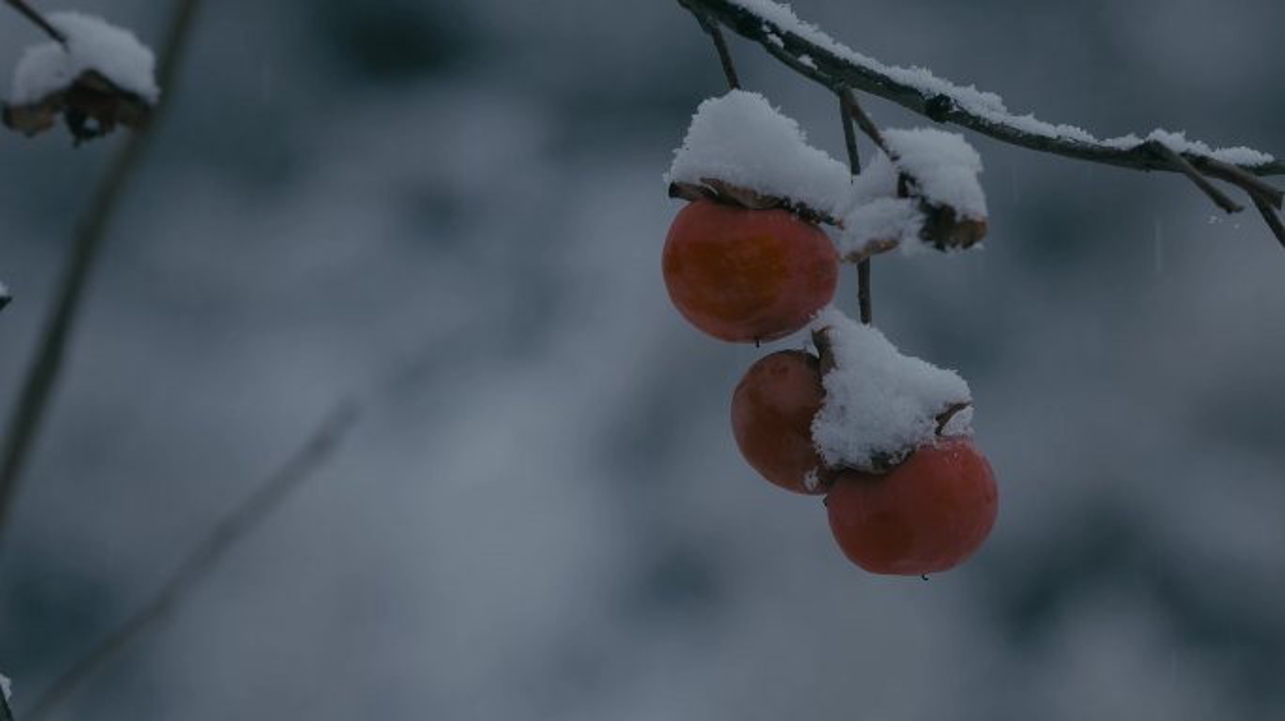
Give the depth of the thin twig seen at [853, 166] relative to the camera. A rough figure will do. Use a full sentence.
From the viewpoint of this photo, the thin twig seen at [853, 166] is 61 centimetres away.

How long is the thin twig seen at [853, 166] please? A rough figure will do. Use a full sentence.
From one end to the other, the thin twig seen at [853, 166] is roughly 6 centimetres.

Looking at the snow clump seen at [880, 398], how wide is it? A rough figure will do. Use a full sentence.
For the snow clump seen at [880, 398], the width is 4 centimetres.

